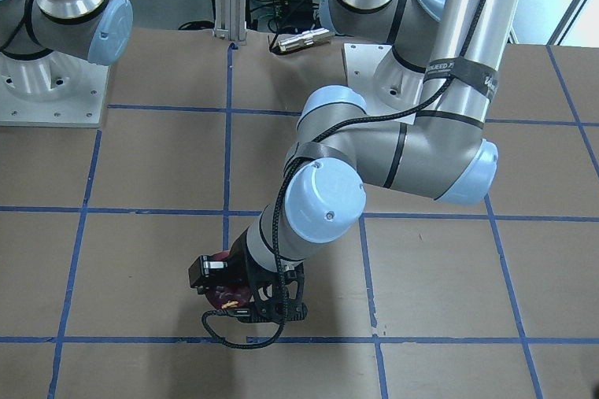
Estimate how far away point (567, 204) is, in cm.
101.4
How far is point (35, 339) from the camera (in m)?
0.837
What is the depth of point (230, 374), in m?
0.826
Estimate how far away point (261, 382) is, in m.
0.826
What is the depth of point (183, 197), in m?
0.983
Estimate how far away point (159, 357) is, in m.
0.835
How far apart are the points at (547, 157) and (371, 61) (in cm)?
40.3
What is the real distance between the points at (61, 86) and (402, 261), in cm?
72.4
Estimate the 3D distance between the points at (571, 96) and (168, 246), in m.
0.900
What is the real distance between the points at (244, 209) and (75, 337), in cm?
35.5
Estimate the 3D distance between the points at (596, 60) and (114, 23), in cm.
103.3
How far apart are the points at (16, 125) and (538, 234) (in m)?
0.988
